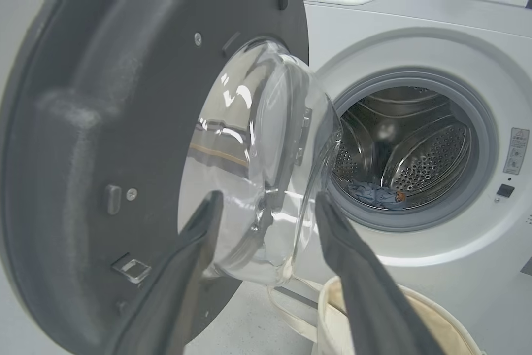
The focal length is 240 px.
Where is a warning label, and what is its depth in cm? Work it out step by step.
Position in the image: (519, 136)
Opposite edges: (512, 173), (521, 128)
Span in pixels = √((521 - 512)² + (173 - 128)²) = 46 px
True span ≈ 8.2 cm
Distance = focal length × true span / span in pixels = 240 × 8.2 / 46 = 42.8 cm
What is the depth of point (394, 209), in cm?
58.9
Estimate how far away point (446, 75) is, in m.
0.42
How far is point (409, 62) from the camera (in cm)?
43.0
